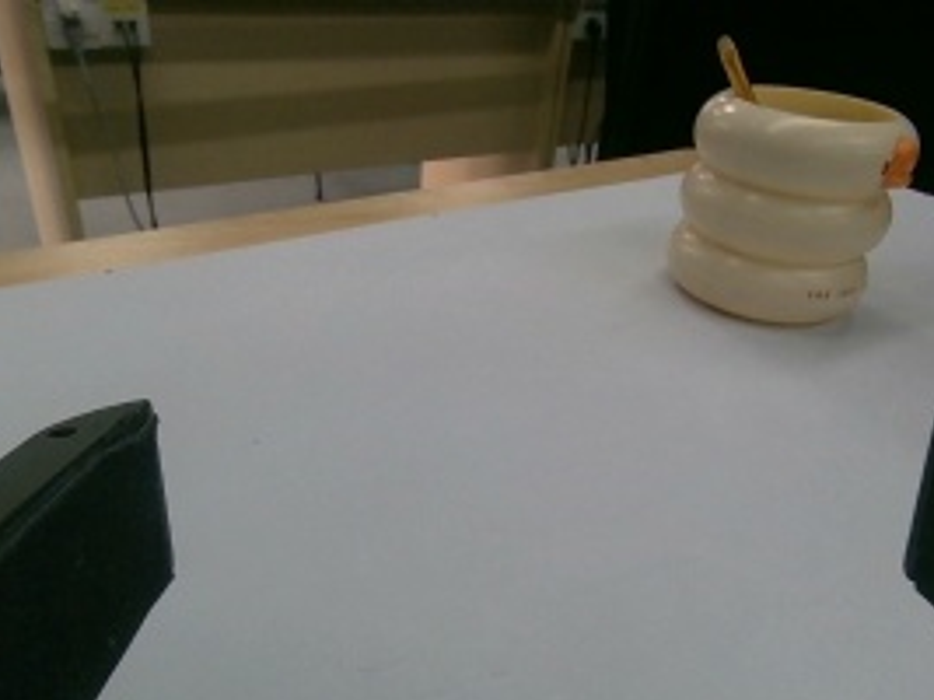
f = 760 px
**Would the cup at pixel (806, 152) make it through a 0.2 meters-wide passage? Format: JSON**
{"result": true}

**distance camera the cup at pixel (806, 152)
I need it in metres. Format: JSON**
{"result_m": 0.337}

